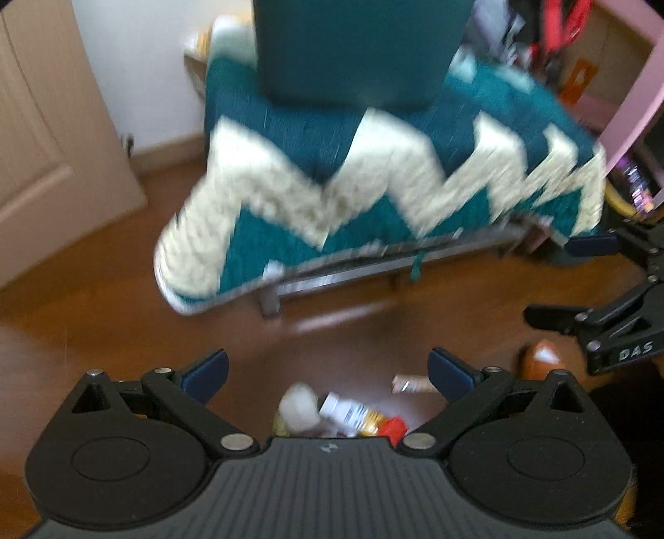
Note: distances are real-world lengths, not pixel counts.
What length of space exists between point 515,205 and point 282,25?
41.1 centimetres

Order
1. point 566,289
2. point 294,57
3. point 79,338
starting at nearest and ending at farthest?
point 294,57 < point 79,338 < point 566,289

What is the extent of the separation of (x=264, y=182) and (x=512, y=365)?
616 mm

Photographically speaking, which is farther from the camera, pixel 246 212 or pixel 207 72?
pixel 207 72

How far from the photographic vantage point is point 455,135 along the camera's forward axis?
281mm

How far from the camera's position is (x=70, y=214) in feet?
1.791

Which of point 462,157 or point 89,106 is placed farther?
point 89,106

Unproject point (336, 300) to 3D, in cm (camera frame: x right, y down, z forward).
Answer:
(1.7, 4.7, 61.1)

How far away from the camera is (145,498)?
0.037 meters

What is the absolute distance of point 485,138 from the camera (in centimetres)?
28.9

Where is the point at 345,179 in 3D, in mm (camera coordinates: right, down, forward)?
(16, -89, 277)

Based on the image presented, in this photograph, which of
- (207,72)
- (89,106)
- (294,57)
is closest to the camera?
(294,57)

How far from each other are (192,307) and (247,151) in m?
0.179

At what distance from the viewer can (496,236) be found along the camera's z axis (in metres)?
0.581

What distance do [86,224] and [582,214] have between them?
1.120 m

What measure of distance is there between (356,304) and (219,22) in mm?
638

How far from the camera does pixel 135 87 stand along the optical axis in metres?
0.512

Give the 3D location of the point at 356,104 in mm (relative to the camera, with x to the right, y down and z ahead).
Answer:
(28, -168, 268)

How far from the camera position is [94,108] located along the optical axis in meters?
0.406

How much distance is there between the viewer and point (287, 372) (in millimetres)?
543

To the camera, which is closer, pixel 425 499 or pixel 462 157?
pixel 425 499

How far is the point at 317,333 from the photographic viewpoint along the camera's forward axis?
0.580m

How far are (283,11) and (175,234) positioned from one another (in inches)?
8.62
